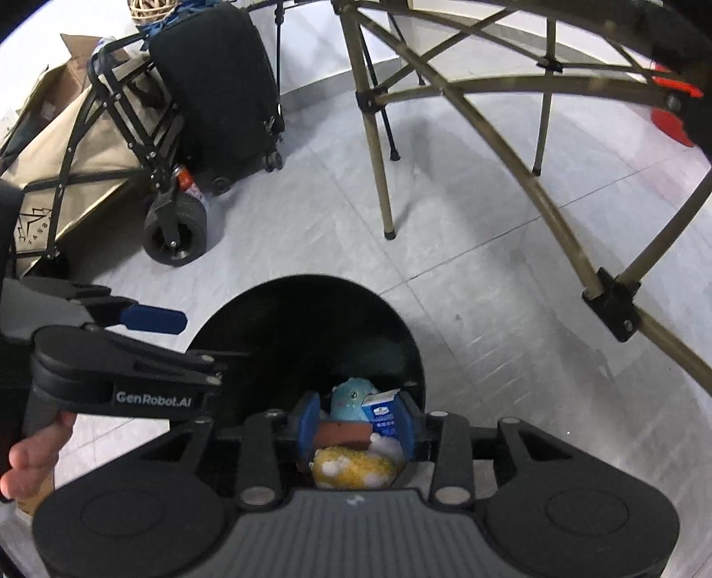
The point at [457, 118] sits 84.6 centimetres from the camera.
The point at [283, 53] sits 88.9 centimetres from the camera.
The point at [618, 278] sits 17.6 centimetres from the camera.
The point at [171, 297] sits 71.4 centimetres from the camera.
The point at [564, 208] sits 60.1 centimetres from the camera.
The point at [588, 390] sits 42.4 centimetres from the camera.
